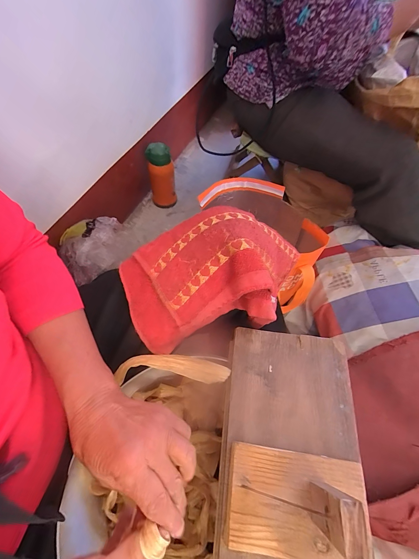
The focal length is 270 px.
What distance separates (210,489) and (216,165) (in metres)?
0.976

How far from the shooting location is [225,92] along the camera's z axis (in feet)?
2.371

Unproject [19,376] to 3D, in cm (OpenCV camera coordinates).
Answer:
(-17.6, 9.0, 24.7)

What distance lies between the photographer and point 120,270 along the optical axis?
369 millimetres

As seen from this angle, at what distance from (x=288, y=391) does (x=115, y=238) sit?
528 mm

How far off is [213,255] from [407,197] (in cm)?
50.7

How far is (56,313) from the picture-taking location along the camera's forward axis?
0.944ft

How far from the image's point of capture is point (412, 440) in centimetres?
46.6

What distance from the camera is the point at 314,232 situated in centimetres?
55.1

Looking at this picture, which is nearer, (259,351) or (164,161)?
(259,351)

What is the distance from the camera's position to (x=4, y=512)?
0.197 metres

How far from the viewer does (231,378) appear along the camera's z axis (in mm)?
352

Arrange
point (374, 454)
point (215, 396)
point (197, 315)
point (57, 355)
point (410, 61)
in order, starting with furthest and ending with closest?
point (410, 61) → point (374, 454) → point (215, 396) → point (197, 315) → point (57, 355)

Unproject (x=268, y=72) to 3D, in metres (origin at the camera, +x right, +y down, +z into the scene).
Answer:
(0.135, -0.471, 0.607)

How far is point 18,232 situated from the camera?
270 mm

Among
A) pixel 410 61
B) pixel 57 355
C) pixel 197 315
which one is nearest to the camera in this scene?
pixel 57 355

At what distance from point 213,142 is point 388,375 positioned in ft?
3.296

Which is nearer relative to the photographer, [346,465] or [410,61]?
[346,465]

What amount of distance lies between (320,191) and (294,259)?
0.506 meters

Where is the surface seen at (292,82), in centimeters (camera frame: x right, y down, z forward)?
(18.5, -43.9, 59.5)

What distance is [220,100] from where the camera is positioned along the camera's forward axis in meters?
0.782

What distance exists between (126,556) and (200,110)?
104.4 cm

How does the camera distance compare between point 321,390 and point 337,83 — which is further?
point 337,83
